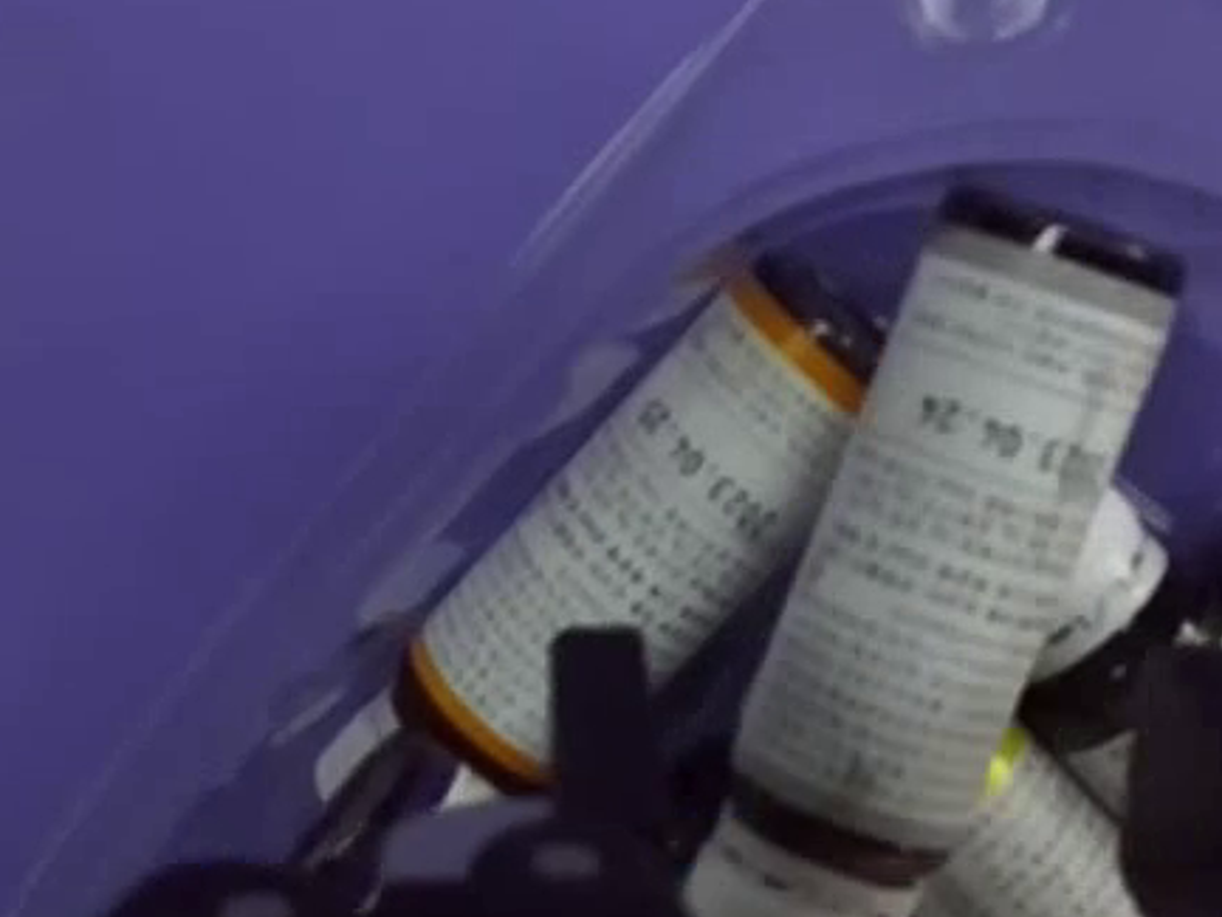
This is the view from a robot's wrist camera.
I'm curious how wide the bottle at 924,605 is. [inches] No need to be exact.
1
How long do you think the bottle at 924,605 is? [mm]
66
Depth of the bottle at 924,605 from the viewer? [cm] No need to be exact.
19
